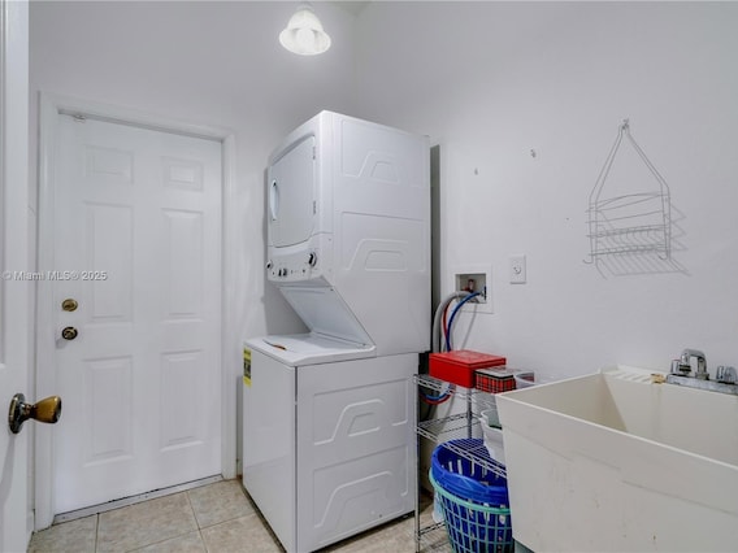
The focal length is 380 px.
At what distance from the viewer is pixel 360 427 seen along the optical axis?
1837 mm

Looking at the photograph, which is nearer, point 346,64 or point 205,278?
point 205,278

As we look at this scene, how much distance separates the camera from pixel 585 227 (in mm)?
1537

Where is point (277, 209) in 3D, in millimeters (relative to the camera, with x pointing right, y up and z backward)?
(-540, 393, -2226)

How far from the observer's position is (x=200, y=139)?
2.37m

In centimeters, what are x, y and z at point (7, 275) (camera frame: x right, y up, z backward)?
(-60, 0, -61)

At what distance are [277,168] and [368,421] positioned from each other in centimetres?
149

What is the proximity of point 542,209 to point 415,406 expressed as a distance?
1136mm

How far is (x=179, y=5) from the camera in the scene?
224cm

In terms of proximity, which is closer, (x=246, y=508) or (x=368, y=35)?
(x=246, y=508)

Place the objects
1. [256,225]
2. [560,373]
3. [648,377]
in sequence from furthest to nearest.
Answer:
[256,225] → [560,373] → [648,377]

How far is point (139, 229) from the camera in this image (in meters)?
2.17

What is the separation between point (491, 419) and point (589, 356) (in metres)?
0.46

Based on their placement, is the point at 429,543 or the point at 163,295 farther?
the point at 163,295

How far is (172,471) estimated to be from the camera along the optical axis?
88.6 inches

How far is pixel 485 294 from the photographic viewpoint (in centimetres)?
194

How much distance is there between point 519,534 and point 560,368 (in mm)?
779

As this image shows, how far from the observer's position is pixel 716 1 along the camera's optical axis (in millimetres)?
1214

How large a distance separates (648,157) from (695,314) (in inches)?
21.6

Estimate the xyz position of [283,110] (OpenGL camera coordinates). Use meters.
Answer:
(-0.59, 1.14, -2.61)

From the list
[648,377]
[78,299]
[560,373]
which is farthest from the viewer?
[78,299]

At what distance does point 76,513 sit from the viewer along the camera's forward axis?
6.48ft

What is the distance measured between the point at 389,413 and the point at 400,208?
3.44ft
